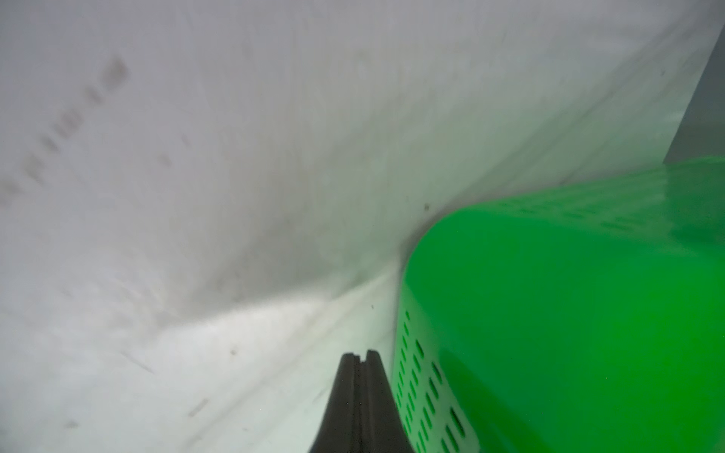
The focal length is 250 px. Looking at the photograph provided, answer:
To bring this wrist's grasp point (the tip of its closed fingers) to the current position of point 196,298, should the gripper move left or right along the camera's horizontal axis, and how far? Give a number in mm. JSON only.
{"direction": "left", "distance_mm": 57}

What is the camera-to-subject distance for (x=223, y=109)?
0.071 meters

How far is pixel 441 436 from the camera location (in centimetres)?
8.7

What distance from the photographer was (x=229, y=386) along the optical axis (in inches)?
4.24

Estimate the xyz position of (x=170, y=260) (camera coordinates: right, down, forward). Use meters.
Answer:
(-0.059, 0.011, 0.080)

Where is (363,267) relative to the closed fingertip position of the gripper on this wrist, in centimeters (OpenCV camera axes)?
(0.2, -3.3, 2.0)

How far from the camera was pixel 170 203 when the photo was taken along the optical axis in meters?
0.074

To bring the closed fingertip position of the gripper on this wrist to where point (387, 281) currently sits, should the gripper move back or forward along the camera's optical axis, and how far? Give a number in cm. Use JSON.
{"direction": "forward", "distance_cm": 2.9}

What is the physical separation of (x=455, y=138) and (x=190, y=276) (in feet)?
0.366

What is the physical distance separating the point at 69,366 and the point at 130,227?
48mm

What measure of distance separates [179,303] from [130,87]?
6.1cm

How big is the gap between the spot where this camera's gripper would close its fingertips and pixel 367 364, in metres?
0.012

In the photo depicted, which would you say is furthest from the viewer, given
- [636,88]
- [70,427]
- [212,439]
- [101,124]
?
[636,88]

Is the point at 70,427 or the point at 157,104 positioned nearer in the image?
the point at 157,104

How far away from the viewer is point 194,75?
6.5 cm

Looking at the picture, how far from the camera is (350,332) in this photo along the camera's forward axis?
127 mm

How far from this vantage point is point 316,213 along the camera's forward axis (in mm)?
95

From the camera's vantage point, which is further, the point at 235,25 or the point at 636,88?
the point at 636,88

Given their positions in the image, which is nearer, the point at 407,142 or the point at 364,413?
the point at 364,413

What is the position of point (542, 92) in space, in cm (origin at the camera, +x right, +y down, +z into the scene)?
(8.5, -5.7, 11.7)

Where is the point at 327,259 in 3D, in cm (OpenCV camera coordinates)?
(-1.3, 1.4, 10.5)

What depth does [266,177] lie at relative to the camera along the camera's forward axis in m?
0.082

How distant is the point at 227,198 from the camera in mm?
80

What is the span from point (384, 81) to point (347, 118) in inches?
0.67

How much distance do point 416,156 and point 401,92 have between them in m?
0.024

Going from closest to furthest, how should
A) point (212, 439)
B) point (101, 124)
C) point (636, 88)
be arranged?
point (101, 124) < point (212, 439) < point (636, 88)
